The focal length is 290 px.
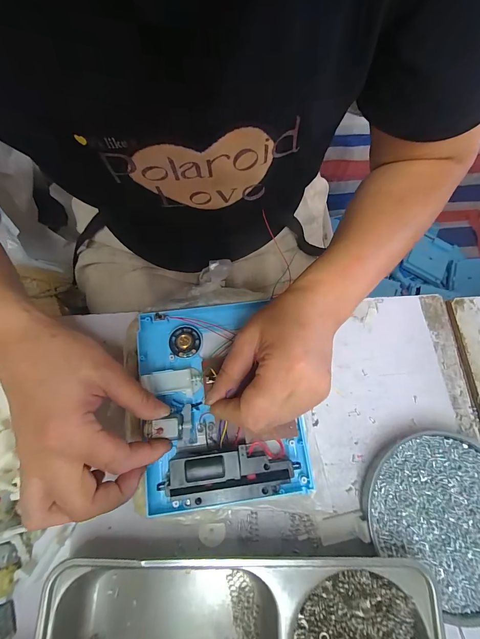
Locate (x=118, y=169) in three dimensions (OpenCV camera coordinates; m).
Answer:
(-0.084, -0.104, 0.204)

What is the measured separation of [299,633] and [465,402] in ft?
0.818

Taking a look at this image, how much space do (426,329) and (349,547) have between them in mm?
224

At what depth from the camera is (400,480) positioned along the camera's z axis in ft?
0.875

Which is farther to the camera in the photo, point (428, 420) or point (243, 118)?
point (428, 420)

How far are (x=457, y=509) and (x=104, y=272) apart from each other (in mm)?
456

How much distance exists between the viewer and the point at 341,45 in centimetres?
17.0

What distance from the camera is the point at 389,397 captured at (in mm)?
296

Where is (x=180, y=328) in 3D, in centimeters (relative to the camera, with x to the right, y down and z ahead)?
(-5.5, 0.8, 27.2)

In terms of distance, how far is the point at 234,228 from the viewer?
370 mm

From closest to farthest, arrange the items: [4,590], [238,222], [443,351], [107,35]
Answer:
1. [107,35]
2. [4,590]
3. [443,351]
4. [238,222]

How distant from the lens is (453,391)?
0.301 meters

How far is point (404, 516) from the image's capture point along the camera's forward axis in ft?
0.843

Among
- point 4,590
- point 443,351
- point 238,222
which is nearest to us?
point 4,590

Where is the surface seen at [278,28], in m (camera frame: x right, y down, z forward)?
(0.020, -0.150, 0.152)

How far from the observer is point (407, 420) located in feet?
0.954

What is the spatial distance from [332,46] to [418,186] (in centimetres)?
15.3

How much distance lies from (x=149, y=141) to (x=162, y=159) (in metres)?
0.015

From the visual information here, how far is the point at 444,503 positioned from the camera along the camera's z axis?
0.260 metres

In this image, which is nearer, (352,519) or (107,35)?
(107,35)

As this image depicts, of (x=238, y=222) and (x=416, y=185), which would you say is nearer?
(x=416, y=185)

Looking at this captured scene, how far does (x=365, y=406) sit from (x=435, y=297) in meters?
0.149

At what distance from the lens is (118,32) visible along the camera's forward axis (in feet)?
0.524
